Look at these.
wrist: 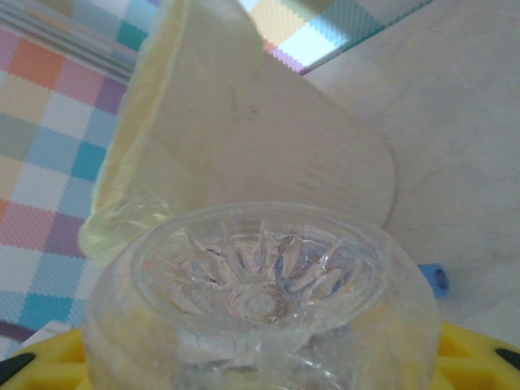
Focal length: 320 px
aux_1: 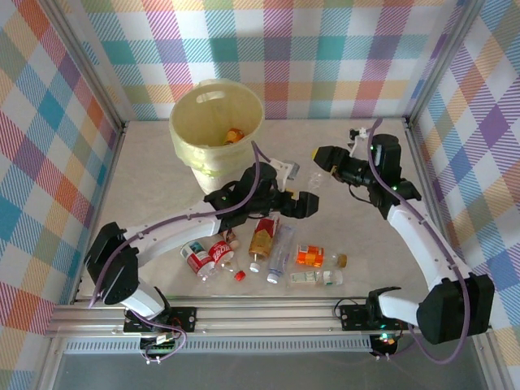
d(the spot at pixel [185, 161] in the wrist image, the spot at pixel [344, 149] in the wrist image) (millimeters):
173
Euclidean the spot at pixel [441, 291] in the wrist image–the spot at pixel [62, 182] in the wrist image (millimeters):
740
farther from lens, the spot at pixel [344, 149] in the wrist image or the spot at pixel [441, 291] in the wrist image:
spot at pixel [344, 149] in the wrist image
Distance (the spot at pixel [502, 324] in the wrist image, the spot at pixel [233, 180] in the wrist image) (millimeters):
259
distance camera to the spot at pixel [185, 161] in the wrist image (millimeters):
244
